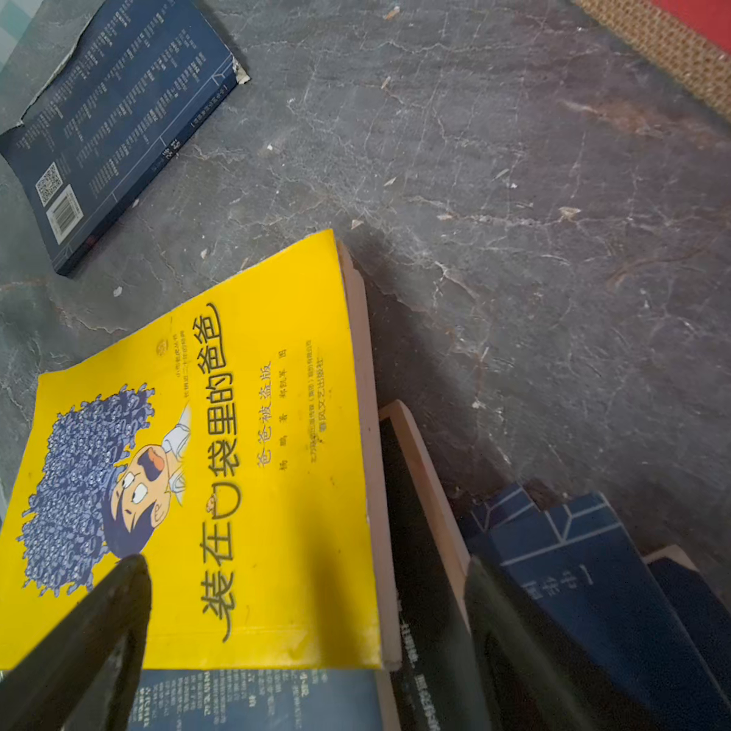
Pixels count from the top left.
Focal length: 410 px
**Question:** How much farther forward along the gripper's axis is the dark blue book seen at (150, 72) than the fingertips? Round it.
**Answer:** 27 centimeters

**Question:** How far must I translate sideways so my jaws align with the dark blue book seen at (150, 72)? Round it.
**Answer:** left 11 centimeters

**Question:** in my own camera frame should I move up or down so I'm pointing straight at the dark blue book seen at (150, 72)
**Answer:** up

